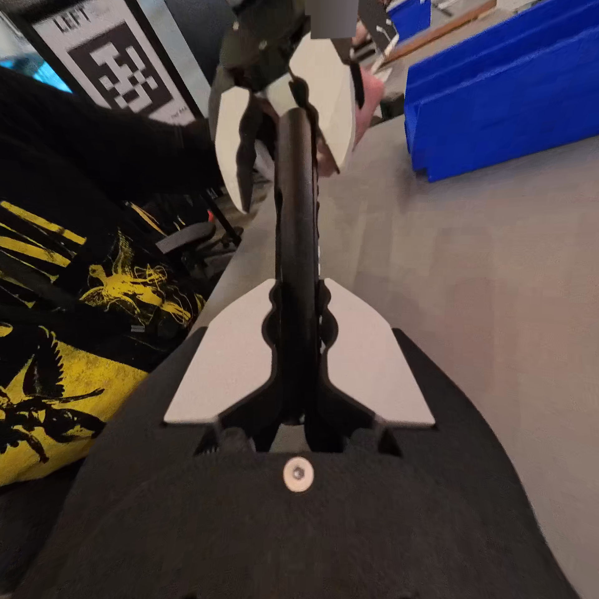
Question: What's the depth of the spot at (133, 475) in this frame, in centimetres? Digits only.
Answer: 5.2

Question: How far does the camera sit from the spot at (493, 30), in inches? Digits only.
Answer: 14.2

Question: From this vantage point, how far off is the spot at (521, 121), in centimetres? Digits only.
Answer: 27.8

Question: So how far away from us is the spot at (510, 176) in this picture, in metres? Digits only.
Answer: 0.295

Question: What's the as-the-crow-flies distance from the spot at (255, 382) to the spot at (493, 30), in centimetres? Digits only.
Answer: 57.8

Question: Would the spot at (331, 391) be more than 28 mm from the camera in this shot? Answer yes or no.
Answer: Yes.

